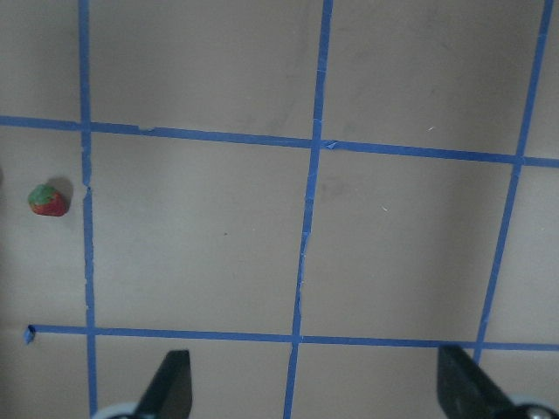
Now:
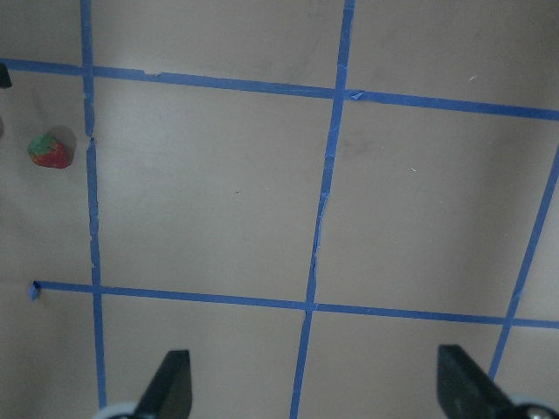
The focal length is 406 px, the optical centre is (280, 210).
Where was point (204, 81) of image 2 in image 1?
[194, 135]
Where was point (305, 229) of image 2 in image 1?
[289, 265]
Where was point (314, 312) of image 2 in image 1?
[300, 345]
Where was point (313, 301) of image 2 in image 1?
[298, 334]
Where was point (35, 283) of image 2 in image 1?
[30, 326]
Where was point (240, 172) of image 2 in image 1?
[228, 215]
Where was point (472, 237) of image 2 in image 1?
[441, 268]
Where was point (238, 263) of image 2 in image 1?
[227, 300]
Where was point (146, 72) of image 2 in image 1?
[140, 127]
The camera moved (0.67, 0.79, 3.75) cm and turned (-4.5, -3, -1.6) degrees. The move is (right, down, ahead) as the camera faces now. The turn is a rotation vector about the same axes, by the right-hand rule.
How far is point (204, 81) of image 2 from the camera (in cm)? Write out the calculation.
Same point in image 1: (194, 135)
Lens distortion: small
With the camera's turn undone = (194, 135) rotated by (4.5, 3, 1.6) degrees = (217, 100)
Disparity in y = 100 - 81 = 19 px
Pixels from centre = 100 - 210 = -110 px
Depth = (focal length * move down - pixels from centre * move ahead) / disparity = (406 * 0.79 - (-110) * 3.75) / 19 = (320.74 - (-412.5)) / 19 = 733.24 / 19 = 38.6 cm
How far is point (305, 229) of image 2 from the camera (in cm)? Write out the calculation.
Same point in image 1: (289, 265)
Lens distortion: small
With the camera's turn undone = (289, 265) rotated by (4.5, 3, 1.6) degrees = (309, 233)
Disparity in x = 309 - 305 = 4 px, too small to triangulate
Depth by eye: about 43.8 cm
